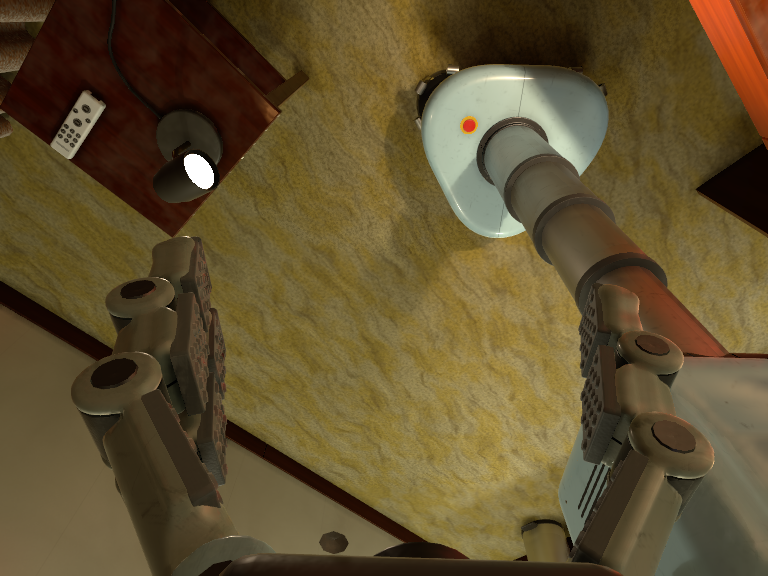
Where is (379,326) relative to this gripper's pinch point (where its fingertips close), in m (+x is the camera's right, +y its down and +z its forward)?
(-0.024, 0.159, 1.761)

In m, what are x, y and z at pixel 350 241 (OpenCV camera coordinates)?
(-0.126, -0.175, 1.695)

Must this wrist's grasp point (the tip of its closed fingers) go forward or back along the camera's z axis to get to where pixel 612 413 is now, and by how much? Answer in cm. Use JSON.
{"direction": "back", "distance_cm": 5.0}

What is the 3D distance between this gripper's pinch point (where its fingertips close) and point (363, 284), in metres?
1.65

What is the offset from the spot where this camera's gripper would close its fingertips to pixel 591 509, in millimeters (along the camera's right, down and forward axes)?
(173, 185, 239)

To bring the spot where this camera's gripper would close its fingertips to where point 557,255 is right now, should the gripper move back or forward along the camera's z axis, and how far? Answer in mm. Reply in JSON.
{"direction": "forward", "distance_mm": 592}

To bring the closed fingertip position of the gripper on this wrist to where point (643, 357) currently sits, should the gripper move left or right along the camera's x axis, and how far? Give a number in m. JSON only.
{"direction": "right", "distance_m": 0.058}

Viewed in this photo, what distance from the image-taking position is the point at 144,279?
11.2 centimetres

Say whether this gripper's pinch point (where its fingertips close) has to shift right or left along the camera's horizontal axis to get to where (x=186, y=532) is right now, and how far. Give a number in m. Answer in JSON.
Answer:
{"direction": "left", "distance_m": 0.033}

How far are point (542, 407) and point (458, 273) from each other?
2.855 feet

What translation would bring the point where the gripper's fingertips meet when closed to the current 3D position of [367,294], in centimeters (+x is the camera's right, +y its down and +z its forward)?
(-7.2, 2.2, 167.5)

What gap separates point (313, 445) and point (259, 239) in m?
1.19

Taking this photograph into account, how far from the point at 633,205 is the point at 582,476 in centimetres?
146.0

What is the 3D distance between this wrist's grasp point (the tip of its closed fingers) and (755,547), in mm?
256

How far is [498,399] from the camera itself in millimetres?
2122

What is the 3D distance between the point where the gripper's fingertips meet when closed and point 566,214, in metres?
0.70

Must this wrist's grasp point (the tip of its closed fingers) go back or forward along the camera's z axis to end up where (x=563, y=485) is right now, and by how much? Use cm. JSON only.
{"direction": "forward", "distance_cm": 30.5}

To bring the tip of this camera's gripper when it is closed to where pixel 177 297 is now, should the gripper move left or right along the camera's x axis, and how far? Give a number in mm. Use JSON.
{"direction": "left", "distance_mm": 58}

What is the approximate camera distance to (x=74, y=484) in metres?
1.60

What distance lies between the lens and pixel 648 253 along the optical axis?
1.70 meters
